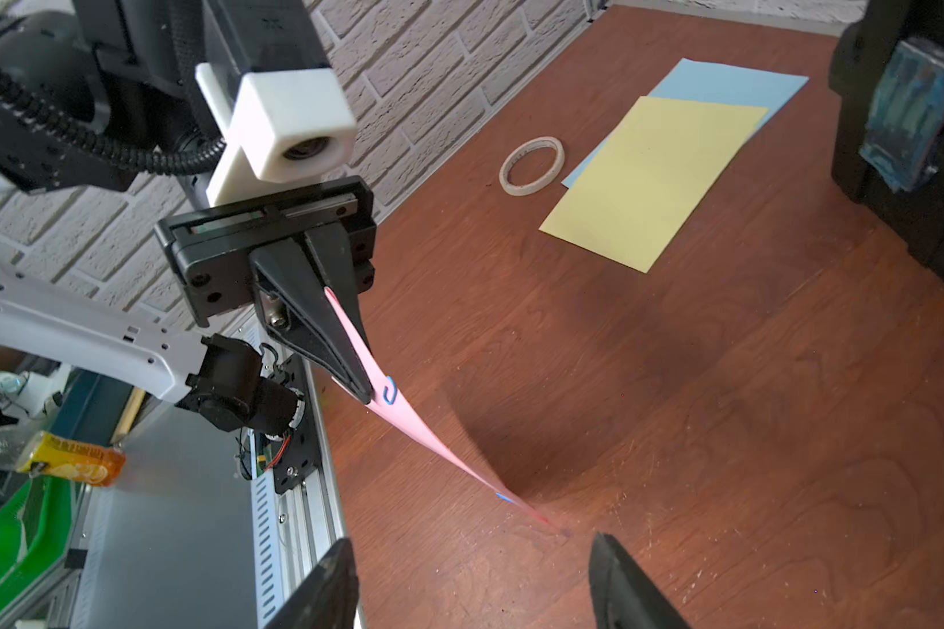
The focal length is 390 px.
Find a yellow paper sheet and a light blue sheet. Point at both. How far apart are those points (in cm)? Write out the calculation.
Yellow paper sheet: pixel (670, 149), depth ≈ 42.8 cm
Light blue sheet: pixel (708, 82), depth ≈ 44.4 cm
Difference in the image plane ≈ 9.5 cm
Depth difference = 44.4 - 42.8 = 1.6 cm
Distance = √(difference in the image plane² + depth difference²) = √(9.5² + 1.6²) = 9.6 cm
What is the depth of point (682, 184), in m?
0.401
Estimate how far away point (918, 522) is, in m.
0.223
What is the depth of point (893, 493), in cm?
23.3
